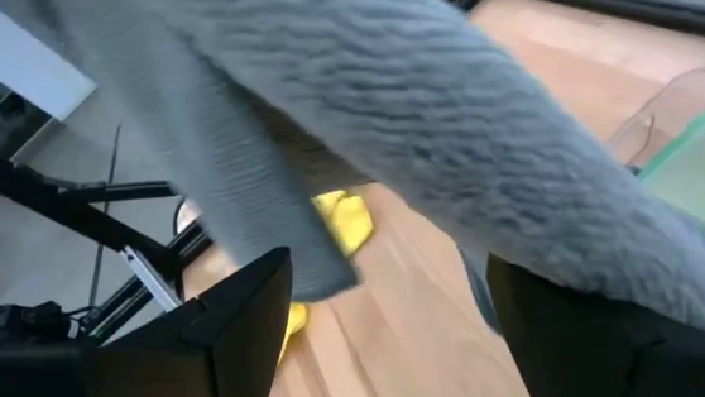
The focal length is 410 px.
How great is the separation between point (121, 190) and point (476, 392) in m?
0.553

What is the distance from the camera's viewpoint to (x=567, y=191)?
0.076 m

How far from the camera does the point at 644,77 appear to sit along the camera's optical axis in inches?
16.94

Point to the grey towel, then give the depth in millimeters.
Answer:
(423, 101), 79 millimeters

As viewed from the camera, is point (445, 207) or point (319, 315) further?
point (319, 315)

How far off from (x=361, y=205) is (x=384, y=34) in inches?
18.07

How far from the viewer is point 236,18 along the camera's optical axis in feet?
0.272

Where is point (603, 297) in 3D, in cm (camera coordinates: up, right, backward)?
(-1.8, 4.5, -7.4)

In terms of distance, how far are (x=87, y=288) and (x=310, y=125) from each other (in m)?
3.103

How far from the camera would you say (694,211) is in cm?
27.3

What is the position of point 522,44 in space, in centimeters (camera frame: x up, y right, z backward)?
(21.3, 23.5, -56.1)

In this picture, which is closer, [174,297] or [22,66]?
[174,297]

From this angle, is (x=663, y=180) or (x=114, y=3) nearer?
(x=114, y=3)

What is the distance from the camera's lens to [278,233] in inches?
4.50

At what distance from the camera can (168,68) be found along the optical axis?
99mm

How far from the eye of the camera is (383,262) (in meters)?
0.490

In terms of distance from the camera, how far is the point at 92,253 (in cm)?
287.2

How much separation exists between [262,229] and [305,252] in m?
0.014
